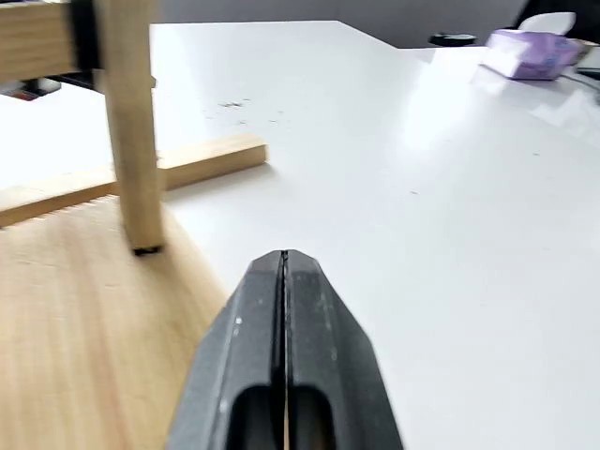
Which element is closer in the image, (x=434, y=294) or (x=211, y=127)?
(x=434, y=294)

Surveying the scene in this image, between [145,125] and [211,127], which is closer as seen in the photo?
[145,125]

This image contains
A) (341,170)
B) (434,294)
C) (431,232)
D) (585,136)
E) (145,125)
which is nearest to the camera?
(145,125)

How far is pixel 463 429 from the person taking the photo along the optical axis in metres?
0.14

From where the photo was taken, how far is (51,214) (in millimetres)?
190

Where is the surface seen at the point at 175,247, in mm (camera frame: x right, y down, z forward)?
(-75, 4, 182)

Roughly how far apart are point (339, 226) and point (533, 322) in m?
0.14

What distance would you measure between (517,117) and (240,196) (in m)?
0.41

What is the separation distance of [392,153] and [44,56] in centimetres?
28.4

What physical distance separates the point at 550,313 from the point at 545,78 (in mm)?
567

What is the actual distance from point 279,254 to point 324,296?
0.03 metres

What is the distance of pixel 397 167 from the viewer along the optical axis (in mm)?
287

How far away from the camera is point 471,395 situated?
0.15 metres

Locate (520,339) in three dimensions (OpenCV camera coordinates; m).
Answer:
(0.135, 0.059, 0.169)

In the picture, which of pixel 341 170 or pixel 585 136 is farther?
pixel 585 136

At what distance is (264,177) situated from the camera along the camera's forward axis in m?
0.26

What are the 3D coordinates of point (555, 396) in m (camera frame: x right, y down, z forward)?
(0.138, 0.082, 0.148)

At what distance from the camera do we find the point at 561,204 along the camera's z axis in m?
0.26

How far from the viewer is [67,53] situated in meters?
0.11

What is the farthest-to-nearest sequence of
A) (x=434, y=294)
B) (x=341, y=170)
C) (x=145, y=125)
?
1. (x=341, y=170)
2. (x=434, y=294)
3. (x=145, y=125)

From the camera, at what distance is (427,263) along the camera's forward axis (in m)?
0.20

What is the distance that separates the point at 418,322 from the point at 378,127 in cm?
25.4

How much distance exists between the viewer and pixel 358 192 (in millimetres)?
255
